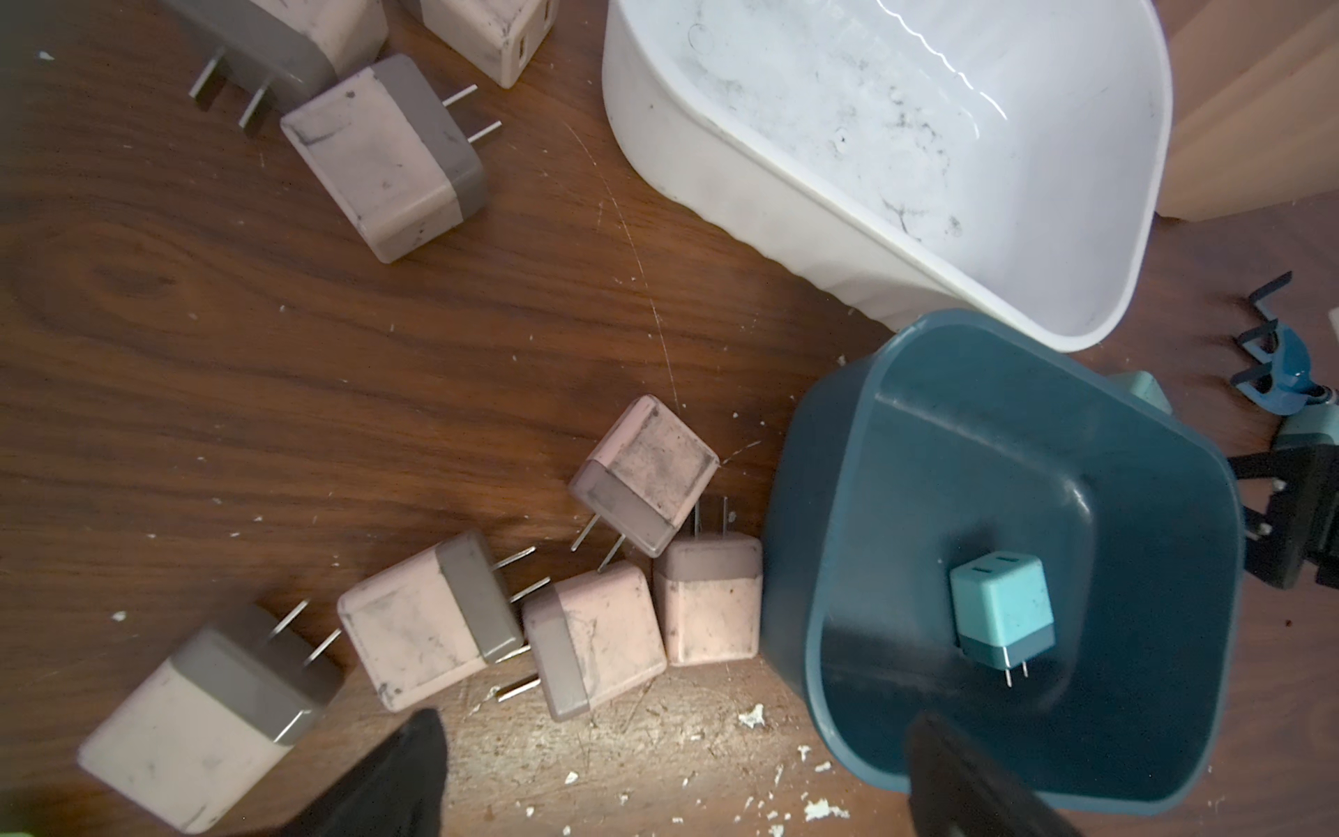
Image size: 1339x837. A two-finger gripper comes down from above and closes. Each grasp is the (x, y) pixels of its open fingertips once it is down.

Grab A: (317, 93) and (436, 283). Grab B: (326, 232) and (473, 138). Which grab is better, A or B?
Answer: B

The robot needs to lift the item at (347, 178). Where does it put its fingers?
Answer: [[313, 233], [483, 135]]

